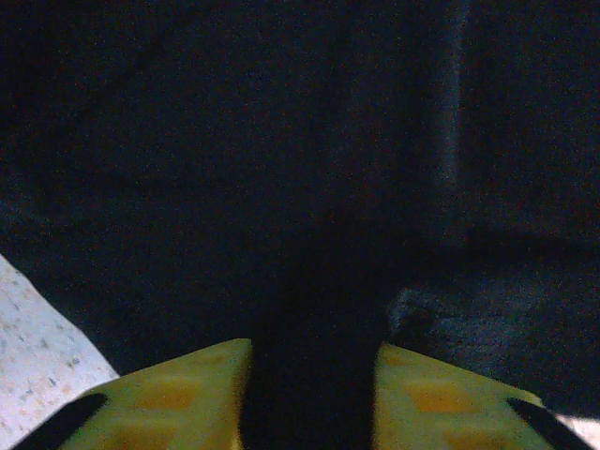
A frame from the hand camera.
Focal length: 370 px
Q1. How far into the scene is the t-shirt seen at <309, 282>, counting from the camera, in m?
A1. The camera is 0.106 m from the t-shirt seen at <309, 282>.

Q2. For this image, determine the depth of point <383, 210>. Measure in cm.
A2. Looks like 10.1 cm.

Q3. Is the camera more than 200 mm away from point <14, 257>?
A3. No.

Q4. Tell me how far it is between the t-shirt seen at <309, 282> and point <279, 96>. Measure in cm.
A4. I'd say 5.3 cm.

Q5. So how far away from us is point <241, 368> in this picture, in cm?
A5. It's 7.4 cm away.

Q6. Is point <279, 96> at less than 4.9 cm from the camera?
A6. No.

